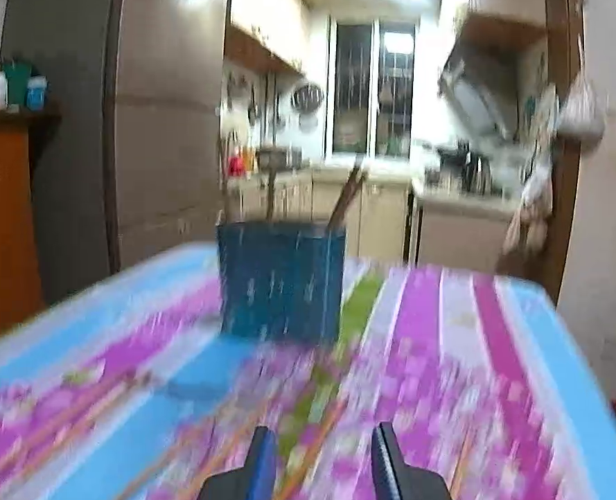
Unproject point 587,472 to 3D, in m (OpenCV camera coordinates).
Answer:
(0.238, 0.176, 0.265)

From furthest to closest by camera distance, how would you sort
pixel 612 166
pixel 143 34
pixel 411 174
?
1. pixel 411 174
2. pixel 612 166
3. pixel 143 34

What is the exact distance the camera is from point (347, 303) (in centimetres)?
62.7

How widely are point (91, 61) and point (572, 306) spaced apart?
1.836 metres

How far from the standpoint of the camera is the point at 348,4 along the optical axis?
3.325 m

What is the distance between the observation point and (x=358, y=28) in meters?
3.531

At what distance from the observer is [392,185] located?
3.232 meters

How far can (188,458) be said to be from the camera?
0.295 metres

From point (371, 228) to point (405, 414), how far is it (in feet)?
9.909

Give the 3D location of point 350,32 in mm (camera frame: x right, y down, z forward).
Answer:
(358, -2038, 3554)

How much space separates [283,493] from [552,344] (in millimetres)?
436

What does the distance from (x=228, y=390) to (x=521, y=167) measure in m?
2.240

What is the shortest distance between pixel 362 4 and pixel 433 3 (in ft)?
2.037

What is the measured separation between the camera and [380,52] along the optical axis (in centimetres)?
356.6

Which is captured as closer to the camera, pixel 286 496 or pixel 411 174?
pixel 286 496

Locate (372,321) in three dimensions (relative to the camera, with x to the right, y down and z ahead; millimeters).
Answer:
(87, 96, 564)

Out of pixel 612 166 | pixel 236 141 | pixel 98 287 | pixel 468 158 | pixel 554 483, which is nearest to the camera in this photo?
pixel 554 483

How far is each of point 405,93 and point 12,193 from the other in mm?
3379

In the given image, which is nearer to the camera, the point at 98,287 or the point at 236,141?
the point at 98,287

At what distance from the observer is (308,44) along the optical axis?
3.567 metres

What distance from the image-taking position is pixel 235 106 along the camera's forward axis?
3.096 metres

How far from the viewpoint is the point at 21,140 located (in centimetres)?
94.7
